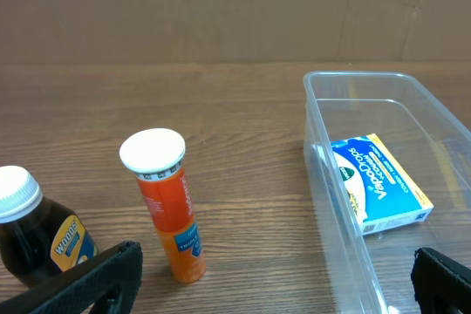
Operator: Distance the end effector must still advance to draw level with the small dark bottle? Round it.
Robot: 7 cm forward.
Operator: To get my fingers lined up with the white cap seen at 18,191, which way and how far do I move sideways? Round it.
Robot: 15 cm to the left or so.
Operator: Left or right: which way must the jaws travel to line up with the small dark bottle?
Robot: Hmm, left.
